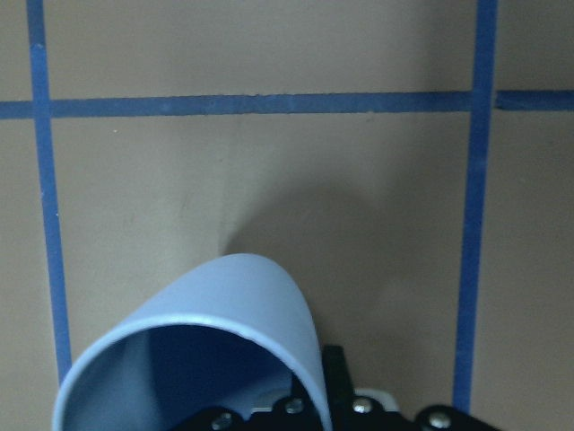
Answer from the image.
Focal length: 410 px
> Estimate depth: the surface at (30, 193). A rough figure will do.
241 mm
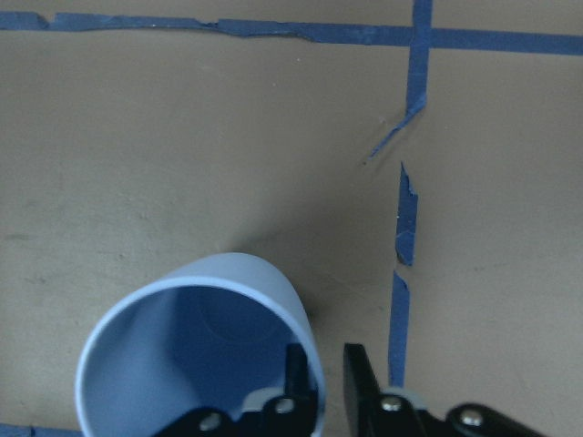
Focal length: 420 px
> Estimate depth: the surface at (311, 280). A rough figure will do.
232 mm
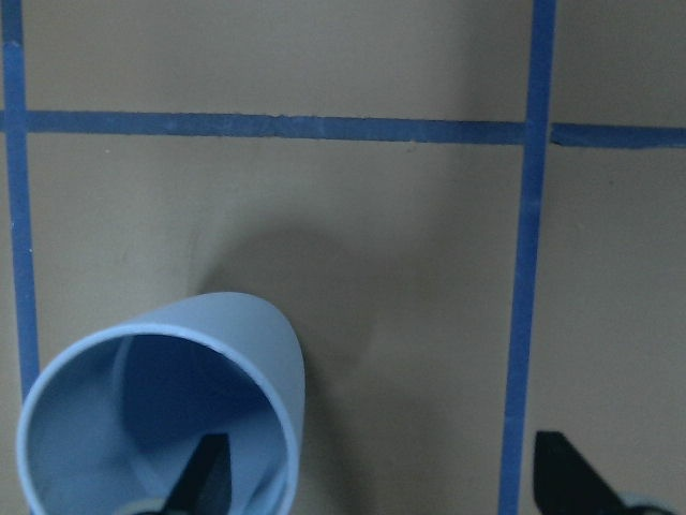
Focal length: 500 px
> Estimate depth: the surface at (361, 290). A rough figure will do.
233 mm
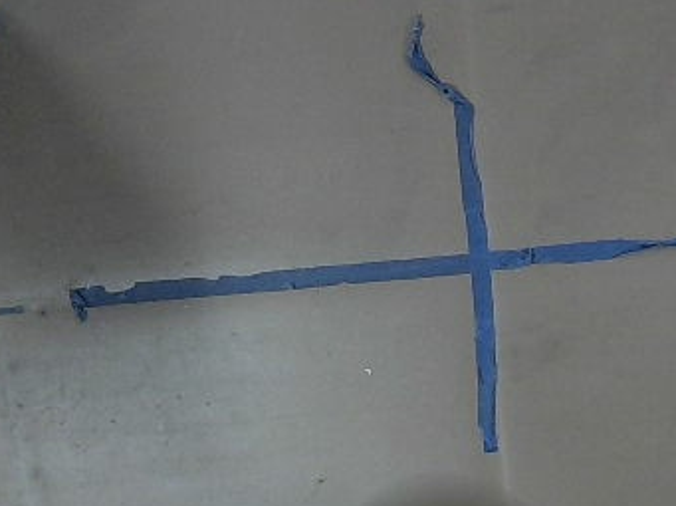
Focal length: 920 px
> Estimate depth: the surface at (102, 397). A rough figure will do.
492 mm
